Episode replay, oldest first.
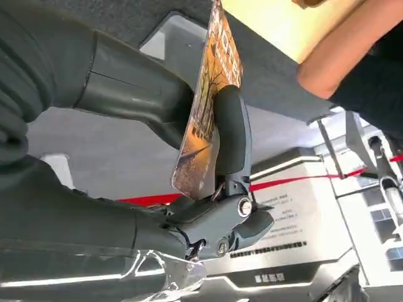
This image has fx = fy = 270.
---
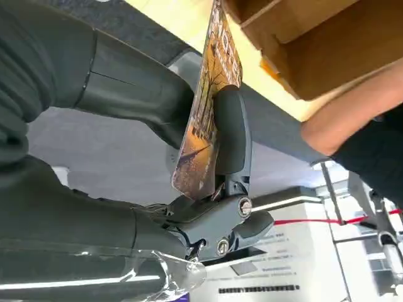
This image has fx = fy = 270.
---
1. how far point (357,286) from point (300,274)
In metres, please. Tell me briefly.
About 1.30 metres apart.
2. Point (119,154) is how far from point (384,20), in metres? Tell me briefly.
2.51 metres or so.
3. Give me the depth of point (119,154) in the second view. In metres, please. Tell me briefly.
2.54 metres, roughly.
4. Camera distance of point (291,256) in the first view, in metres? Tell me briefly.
Looks like 5.10 metres.
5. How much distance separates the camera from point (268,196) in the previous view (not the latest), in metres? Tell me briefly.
Around 5.47 metres.
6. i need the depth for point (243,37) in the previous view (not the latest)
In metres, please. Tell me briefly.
1.66 metres.
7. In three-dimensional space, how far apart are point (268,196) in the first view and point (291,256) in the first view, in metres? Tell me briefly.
Looks like 1.22 metres.
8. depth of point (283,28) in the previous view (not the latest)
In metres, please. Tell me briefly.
I'd say 0.46 metres.
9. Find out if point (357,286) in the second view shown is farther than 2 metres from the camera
yes
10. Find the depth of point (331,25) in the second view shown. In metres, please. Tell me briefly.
0.22 metres, roughly.
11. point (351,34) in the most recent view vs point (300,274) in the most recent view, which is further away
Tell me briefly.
Probably point (300,274) in the most recent view.
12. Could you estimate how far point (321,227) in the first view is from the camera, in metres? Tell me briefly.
I'd say 4.81 metres.
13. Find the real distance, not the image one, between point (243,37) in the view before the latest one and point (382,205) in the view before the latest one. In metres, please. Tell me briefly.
My estimate is 5.07 metres.
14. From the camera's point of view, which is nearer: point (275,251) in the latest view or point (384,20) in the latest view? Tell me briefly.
Point (384,20) in the latest view.
